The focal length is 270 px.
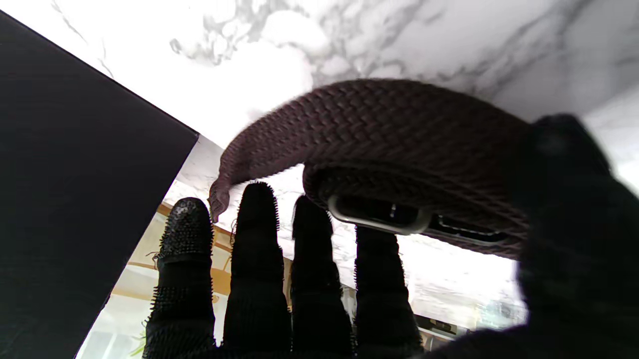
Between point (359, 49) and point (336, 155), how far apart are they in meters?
0.04

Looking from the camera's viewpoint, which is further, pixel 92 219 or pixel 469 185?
pixel 92 219

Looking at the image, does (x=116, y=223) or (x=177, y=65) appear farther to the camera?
(x=116, y=223)

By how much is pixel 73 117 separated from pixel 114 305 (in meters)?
0.55

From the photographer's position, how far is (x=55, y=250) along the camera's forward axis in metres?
0.13

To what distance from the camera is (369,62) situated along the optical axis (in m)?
0.09

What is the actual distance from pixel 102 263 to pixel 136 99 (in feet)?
0.31

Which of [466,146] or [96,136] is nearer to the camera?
[466,146]

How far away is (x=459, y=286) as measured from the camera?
1.175 ft

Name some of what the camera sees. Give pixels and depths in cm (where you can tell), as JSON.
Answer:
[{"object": "metal buckle", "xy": [379, 220]}, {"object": "belt", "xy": [379, 135], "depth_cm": 8.0}]

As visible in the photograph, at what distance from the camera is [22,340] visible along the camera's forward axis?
4.76 inches

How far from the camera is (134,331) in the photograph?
549 millimetres

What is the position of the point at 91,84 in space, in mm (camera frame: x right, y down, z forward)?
(-120, -54, 147)

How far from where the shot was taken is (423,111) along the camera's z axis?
0.08 meters

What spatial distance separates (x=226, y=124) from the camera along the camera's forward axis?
0.16m

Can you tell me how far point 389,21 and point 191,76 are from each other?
0.311 feet

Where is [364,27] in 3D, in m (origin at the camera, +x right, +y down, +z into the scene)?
(0.016, -0.046, 0.081)

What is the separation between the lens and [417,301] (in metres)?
0.63
